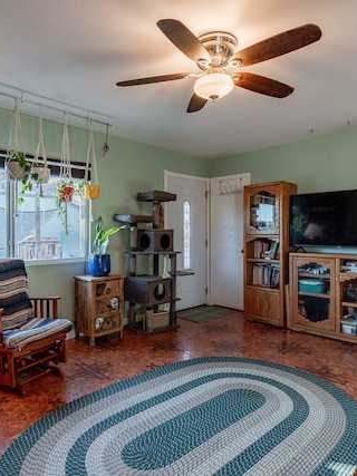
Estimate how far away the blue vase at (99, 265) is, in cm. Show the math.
Edge pixels: (99, 253), (99, 277)
True size: about 25.5 cm
Size in pixels = 277 - 253 = 24 px
Focal length: about 330 px
Depth = focal length * true size / size in pixels = 330 * 25.5 / 24 = 350.6 cm
